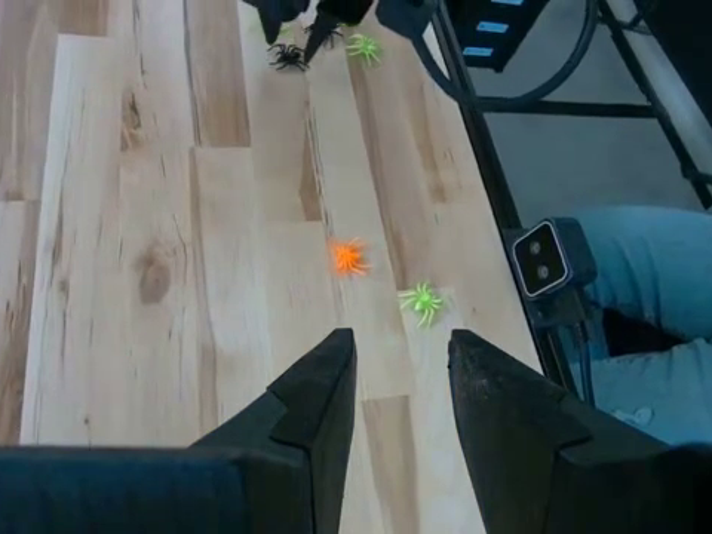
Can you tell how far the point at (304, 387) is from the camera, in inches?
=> The point at (304, 387) sits about 2.9 in away.
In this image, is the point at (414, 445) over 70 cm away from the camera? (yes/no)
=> no
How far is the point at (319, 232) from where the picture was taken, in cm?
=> About 33.7 cm from the camera.
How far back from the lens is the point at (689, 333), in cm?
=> The point at (689, 333) sits about 74.1 cm away.
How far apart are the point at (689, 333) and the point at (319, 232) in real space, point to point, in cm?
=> Straight line: 69.5 cm.
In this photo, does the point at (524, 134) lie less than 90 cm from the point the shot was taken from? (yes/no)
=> no
